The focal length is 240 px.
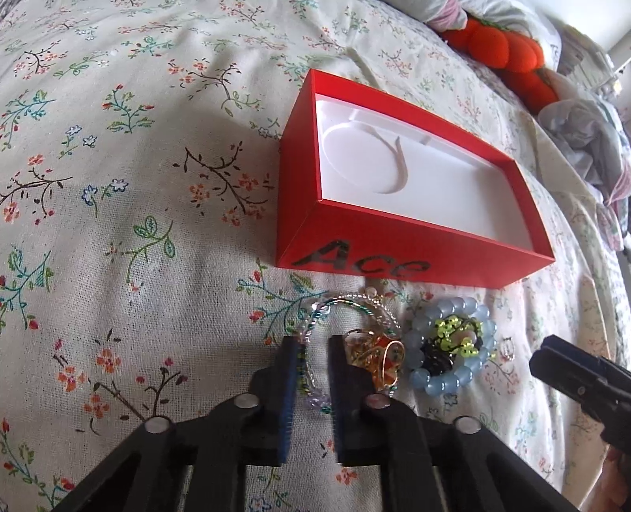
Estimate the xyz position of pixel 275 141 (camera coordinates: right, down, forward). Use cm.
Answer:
(-2.6, -7.9, 17.2)

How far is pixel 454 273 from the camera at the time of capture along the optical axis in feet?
0.531

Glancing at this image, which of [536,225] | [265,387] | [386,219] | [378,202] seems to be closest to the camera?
[265,387]

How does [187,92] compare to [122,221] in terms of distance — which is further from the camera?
[187,92]

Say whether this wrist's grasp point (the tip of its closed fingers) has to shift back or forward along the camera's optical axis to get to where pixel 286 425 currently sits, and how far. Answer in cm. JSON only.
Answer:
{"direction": "back", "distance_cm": 6.0}

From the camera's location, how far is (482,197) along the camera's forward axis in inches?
6.86

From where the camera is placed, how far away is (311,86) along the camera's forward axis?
12.3cm

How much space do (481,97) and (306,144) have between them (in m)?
0.482

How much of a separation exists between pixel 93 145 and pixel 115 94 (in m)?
0.049

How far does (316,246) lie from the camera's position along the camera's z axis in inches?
4.84

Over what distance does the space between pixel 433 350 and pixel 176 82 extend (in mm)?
236

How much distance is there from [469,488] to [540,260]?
0.165 meters

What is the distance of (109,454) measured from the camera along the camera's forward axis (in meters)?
0.047

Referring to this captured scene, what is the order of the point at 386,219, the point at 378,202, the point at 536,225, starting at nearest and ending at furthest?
the point at 386,219 → the point at 378,202 → the point at 536,225

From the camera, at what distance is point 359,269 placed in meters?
0.149

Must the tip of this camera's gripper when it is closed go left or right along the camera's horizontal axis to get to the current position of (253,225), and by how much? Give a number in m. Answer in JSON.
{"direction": "left", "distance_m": 0.032}

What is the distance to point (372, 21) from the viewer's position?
1.009 feet

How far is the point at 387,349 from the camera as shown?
136 mm

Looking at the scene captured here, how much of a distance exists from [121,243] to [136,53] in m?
0.167

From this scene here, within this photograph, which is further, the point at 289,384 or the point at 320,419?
the point at 320,419

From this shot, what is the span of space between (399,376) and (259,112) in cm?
18.5

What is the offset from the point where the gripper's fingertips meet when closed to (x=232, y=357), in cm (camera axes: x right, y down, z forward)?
(-3.5, 0.4, -1.5)

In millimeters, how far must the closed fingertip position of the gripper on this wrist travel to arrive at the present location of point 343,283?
37

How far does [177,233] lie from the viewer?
0.123 meters

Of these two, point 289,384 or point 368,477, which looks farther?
point 368,477

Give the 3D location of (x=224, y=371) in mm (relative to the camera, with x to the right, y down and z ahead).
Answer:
(-38, 45, 111)

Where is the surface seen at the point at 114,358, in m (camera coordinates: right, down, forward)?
(-0.081, 0.037, 0.092)
